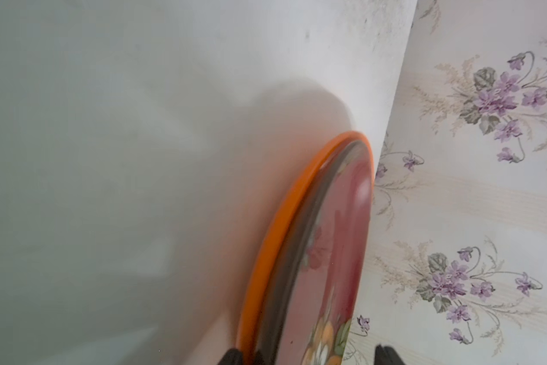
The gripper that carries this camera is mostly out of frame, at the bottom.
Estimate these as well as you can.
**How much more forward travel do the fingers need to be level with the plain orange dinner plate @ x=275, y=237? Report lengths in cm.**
approximately 2.0 centimetres

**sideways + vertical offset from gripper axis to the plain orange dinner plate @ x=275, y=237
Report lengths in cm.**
left 1.3 centimetres / up 3.2 centimetres

